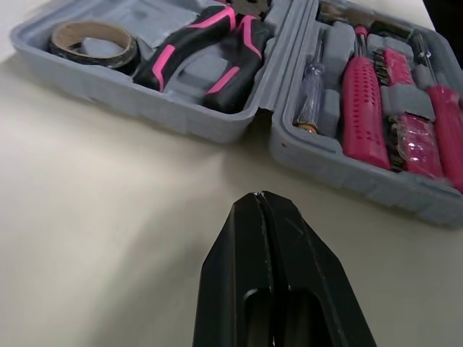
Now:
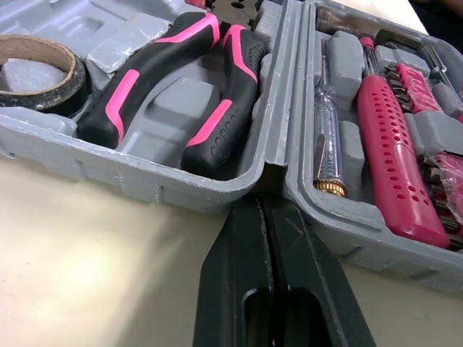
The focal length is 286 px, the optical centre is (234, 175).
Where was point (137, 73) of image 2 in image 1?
[173, 47]
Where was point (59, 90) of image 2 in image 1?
[122, 57]
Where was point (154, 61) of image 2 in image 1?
[185, 40]
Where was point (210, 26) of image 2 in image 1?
[228, 16]
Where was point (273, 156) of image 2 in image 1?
[265, 103]
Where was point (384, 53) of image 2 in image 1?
[374, 40]
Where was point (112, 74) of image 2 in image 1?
[155, 48]
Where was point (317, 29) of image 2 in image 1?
[318, 20]
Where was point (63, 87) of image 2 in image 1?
[124, 55]
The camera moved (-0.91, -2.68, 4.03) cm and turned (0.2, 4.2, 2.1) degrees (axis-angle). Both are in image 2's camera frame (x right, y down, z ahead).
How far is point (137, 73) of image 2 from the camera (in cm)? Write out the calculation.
Same point in image 1: (173, 47)
Lens distortion: small
With the camera's turn undone = (173, 47) rotated by (-0.2, -4.2, -2.1) degrees = (146, 48)
Shift in y = 48 - 73 = -25 px
Pixels from centre = 48 - 175 = -127 px
Depth = (focal length · move down - pixels from centre · move ahead) / shift = (286 · (-2.68) - (-127) · 4.03) / (-25) = (-766.48 - (-511.81)) / (-25) = -254.67 / (-25) = 10.2 cm
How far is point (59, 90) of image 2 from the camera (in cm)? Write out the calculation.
Same point in image 1: (122, 57)
Lens distortion: small
With the camera's turn undone = (122, 57) rotated by (-0.2, -4.2, -2.1) degrees = (93, 59)
Shift in x = 93 - 59 = 34 px
Pixels from centre = 93 - 234 = -141 px
Depth = (focal length · move right - pixels from centre · move ahead) / shift = (286 · (-0.91) - (-141) · 4.03) / 34 = (-260.26 - (-568.23)) / 34 = 307.97 / 34 = 9.1 cm
